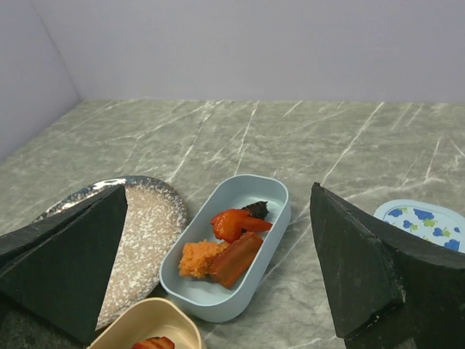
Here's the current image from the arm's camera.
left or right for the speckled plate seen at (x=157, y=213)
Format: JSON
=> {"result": "left"}
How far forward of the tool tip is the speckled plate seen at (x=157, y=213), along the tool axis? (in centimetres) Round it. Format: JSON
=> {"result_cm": 17}
